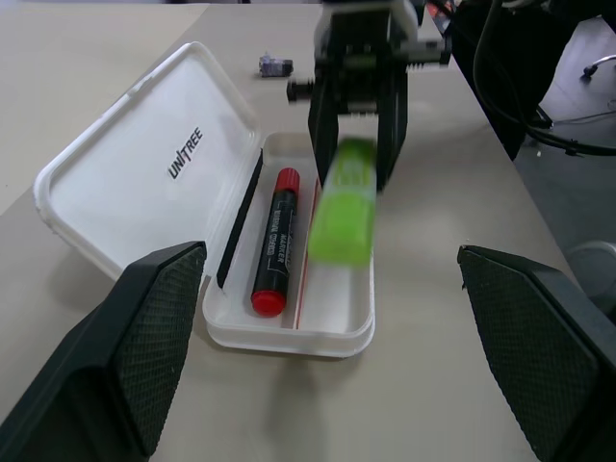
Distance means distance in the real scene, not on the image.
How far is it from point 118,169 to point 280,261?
0.088m

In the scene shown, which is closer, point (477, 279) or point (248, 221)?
point (477, 279)

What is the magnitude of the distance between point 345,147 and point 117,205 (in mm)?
113

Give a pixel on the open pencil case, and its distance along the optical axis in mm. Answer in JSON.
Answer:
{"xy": [144, 164], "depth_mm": 179}

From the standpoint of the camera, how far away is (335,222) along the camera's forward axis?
156 millimetres

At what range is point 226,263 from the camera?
20.9 centimetres

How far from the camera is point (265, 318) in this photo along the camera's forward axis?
0.634ft

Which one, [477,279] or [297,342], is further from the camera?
[297,342]

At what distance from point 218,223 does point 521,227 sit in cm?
18.8

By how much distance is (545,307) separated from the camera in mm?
67

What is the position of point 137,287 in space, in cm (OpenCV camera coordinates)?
(-3.1, 1.0, 7.0)

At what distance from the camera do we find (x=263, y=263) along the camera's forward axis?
201 millimetres

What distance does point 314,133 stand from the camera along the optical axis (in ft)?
0.685

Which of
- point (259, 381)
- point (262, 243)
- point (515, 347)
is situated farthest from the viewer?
point (262, 243)

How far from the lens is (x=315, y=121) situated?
21.0 centimetres

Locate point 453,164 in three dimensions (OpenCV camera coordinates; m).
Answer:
(0.113, -0.053, 0.290)

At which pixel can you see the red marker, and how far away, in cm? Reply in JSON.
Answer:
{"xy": [272, 241], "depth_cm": 21.2}

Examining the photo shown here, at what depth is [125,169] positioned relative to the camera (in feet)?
0.549

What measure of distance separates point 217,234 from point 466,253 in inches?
5.80
